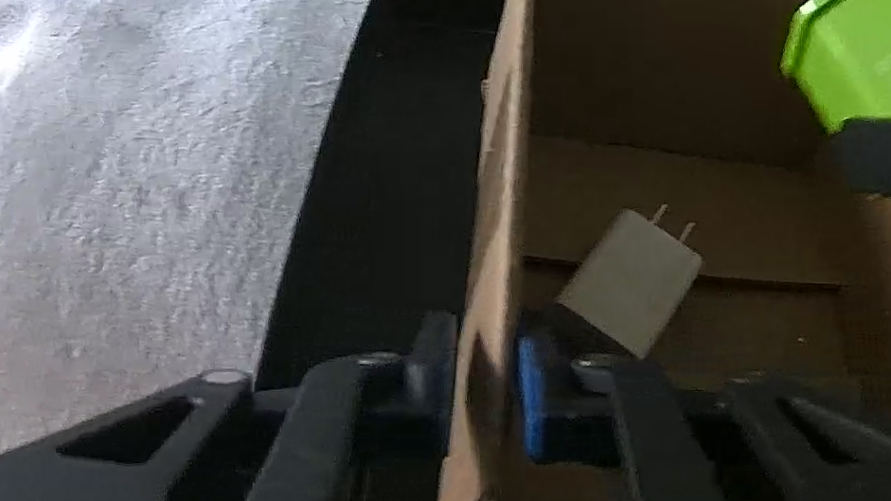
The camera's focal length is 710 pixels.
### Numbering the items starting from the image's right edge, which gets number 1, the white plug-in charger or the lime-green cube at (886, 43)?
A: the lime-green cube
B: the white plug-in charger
A

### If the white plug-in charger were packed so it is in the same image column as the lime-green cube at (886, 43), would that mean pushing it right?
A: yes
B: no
A

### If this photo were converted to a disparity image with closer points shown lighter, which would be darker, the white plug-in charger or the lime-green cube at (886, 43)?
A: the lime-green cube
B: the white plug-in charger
B

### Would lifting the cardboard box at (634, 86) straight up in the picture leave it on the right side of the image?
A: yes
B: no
A

